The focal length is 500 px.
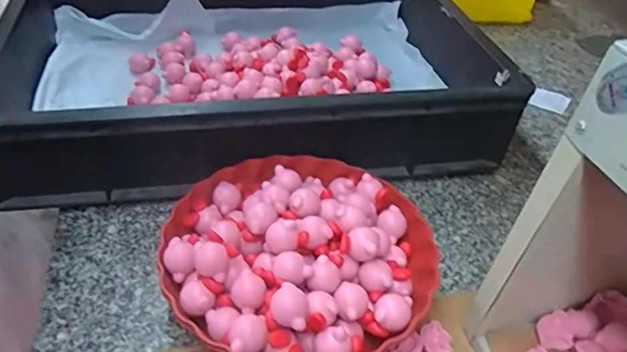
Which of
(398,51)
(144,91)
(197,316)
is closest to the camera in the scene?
(197,316)

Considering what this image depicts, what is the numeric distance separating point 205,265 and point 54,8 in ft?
1.777

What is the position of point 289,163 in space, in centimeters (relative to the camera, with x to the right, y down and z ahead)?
(-2.6, -1.3, 52.8)

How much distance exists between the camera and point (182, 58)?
72.2 centimetres

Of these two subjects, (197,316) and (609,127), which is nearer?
(609,127)

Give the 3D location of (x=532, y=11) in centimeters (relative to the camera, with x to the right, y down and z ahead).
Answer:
(40.0, -30.3, 94.4)

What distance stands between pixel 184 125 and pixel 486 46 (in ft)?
1.218

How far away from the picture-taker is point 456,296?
48.4 centimetres

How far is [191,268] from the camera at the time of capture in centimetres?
42.8

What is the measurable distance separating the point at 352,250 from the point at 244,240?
9.7 cm

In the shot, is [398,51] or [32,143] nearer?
[32,143]

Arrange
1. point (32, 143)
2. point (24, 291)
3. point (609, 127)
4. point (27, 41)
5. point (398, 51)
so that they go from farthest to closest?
point (24, 291) → point (398, 51) → point (27, 41) → point (32, 143) → point (609, 127)

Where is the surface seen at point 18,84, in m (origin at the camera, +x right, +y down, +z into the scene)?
(-0.328, -0.102, 0.542)

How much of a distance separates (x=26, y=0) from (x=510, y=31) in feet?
2.545

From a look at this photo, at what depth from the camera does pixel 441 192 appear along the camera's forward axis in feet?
1.959

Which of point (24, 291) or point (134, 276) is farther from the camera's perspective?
point (24, 291)

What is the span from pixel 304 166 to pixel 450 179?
19.0 centimetres

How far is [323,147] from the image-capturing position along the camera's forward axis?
1.888 feet

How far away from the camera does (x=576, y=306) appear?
446 millimetres

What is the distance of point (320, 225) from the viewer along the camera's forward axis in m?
0.437

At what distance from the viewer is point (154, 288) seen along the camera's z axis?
0.464 metres

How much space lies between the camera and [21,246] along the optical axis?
95.1cm

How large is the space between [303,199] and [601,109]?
24.7 cm
